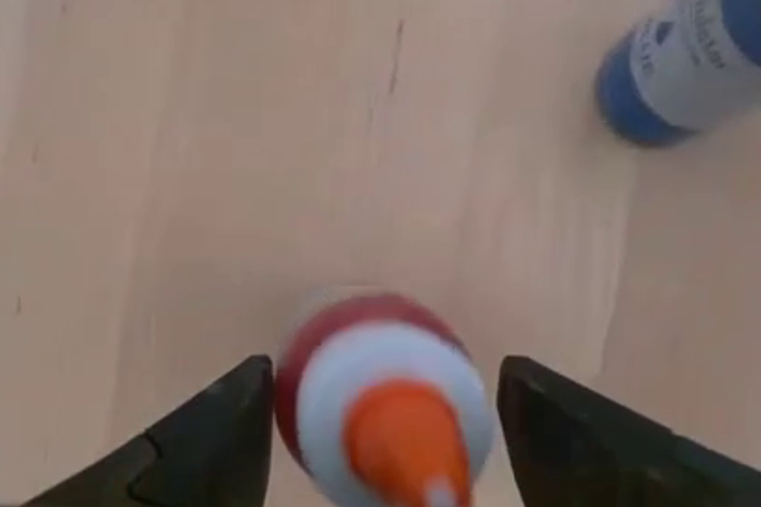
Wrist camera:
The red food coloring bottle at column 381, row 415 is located 32mm from the end effector's fingertips.
